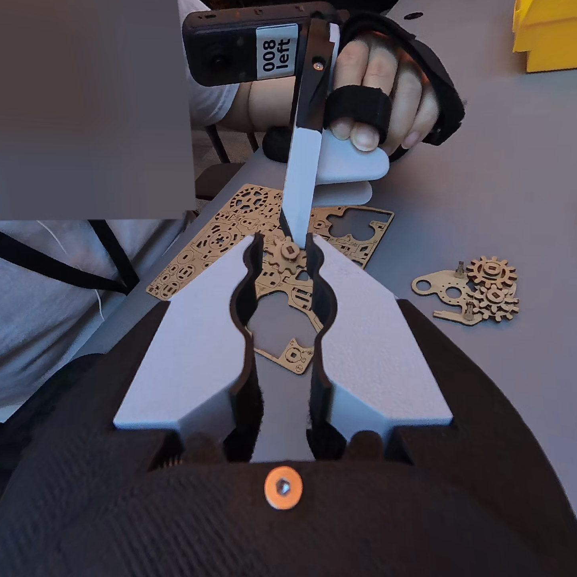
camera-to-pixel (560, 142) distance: 28.1 centimetres
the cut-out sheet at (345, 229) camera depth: 29.0 centimetres
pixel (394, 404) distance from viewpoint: 6.9 centimetres
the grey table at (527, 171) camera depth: 27.2 centimetres
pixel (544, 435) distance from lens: 17.0 centimetres
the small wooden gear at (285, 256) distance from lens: 28.3 centimetres
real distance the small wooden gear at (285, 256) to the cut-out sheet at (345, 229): 6.0 centimetres
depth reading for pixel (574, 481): 15.8 centimetres
